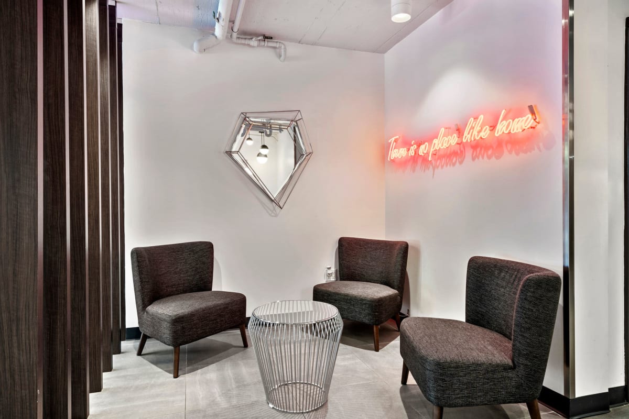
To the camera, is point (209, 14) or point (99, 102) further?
point (209, 14)

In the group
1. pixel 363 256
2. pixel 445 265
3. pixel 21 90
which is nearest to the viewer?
pixel 21 90

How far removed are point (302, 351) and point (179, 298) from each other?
1.08m

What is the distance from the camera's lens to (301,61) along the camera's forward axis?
392 centimetres

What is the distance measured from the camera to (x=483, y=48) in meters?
2.76

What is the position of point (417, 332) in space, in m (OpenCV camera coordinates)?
(0.61, 0.73, 2.22)

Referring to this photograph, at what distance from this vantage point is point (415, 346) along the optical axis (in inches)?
81.4

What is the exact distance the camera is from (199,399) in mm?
2309

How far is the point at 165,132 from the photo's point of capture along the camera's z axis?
3.47 m

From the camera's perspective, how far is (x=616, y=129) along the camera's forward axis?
2.22 meters

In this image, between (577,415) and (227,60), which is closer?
(577,415)

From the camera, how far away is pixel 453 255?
3076mm

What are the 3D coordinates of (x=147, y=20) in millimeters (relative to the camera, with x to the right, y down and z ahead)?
(-1509, -1707, 3355)

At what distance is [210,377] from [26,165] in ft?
6.18

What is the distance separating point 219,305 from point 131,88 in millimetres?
2110

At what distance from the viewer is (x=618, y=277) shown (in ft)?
7.25

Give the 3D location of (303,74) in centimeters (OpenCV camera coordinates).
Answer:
(-11, -143, 392)

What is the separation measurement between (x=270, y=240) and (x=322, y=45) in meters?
2.13

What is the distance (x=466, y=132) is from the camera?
2.91 metres

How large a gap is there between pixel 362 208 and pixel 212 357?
215 centimetres

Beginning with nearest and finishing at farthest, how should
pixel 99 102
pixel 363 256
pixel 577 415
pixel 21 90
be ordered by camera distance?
pixel 21 90 < pixel 577 415 < pixel 99 102 < pixel 363 256

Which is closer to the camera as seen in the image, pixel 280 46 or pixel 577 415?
pixel 577 415

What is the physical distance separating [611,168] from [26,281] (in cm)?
297
